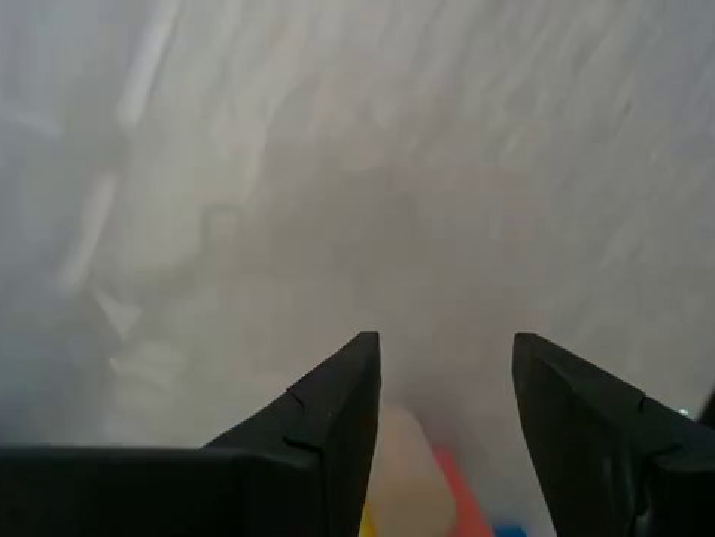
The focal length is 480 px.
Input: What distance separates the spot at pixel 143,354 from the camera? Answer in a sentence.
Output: The scene depth at the spot at pixel 143,354 is 20.6 cm.
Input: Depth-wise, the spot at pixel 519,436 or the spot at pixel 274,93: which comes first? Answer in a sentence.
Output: Comparing the spot at pixel 519,436 with the spot at pixel 274,93, the nearer to the camera is the spot at pixel 274,93.
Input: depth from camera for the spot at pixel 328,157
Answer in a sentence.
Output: The scene depth at the spot at pixel 328,157 is 20.0 cm.
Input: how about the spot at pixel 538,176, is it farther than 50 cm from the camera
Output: No.
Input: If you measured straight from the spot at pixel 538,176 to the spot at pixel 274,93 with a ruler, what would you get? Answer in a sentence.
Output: The estimated distance from the spot at pixel 274,93 to the spot at pixel 538,176 is 11.9 cm.
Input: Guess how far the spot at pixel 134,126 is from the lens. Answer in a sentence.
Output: Judging by eye, the spot at pixel 134,126 is 18.9 cm from the camera.
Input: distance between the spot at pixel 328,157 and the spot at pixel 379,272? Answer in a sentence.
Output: Taking depth into account, the spot at pixel 328,157 and the spot at pixel 379,272 are 5.3 cm apart.
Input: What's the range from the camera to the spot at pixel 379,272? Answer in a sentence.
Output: Seen from the camera, the spot at pixel 379,272 lies at a depth of 21.2 cm.
